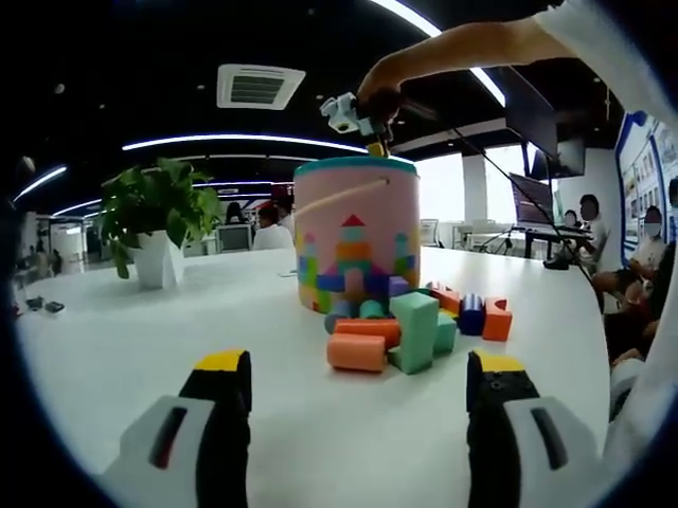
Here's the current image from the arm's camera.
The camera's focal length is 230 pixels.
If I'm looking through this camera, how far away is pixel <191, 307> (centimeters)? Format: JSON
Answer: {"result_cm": 28.3}
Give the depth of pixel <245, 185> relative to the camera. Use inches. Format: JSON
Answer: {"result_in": 206.5}
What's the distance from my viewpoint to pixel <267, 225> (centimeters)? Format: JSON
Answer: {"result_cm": 233.1}
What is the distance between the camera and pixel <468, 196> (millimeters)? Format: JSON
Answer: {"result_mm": 4257}
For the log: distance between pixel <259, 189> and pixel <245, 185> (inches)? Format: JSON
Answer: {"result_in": 16.1}
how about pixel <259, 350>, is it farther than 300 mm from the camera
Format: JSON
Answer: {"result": false}
